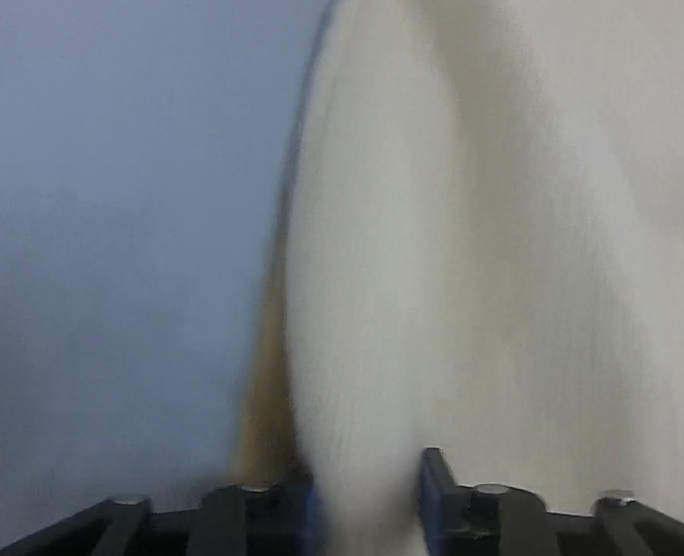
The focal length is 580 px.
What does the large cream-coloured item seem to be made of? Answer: It seems to be made of fabric.
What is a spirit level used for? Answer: A spirit level is used to check whether a surface is perfectly horizontal or vertical.
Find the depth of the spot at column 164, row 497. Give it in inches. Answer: 5
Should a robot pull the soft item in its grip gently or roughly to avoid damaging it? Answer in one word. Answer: Gently
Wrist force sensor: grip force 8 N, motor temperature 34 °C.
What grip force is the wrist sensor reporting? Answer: The grip force is 8 N.
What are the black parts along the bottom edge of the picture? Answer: The gripper's fingers
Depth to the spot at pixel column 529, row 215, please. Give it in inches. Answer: 7
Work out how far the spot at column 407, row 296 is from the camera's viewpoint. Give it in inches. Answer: 7
